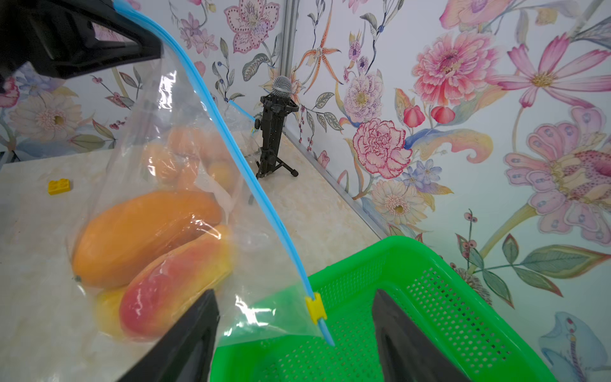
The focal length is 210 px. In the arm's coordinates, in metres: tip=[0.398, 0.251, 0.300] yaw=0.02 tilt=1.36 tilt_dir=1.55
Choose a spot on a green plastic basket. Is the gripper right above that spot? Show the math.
Green plastic basket: at (397, 265)
Where the gripper would land: below the image
Offset right in the image ~ 0.220 m
Offset up in the image ~ 0.173 m
Image right, in the arm's axes = (cos(yaw), sin(yaw)) = (cos(0.02), sin(0.02)) = (1.000, 0.020)
Image up, in the arm's axes = (-sin(yaw), cos(yaw)) = (-0.020, 1.000)
Move = offset right * image right + offset up * image up = 0.220 * (1.000, 0.020) + 0.173 * (-0.020, 1.000) = (0.217, 0.177) m
Goal = tip + move = (0.398, 0.251) + (0.217, 0.177) = (0.615, 0.428) m
Distance to move = sqrt(0.217**2 + 0.177**2) = 0.280 m
Lined up (within 0.02 m)? 0.280 >= 0.02, so no
